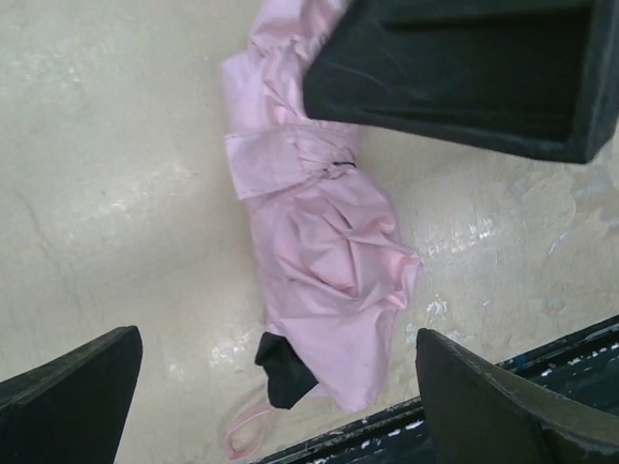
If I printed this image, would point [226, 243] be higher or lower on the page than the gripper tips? higher
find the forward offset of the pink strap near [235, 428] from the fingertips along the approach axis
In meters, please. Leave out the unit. 0.039
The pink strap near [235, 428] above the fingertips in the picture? no
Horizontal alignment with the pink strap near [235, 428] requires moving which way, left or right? left
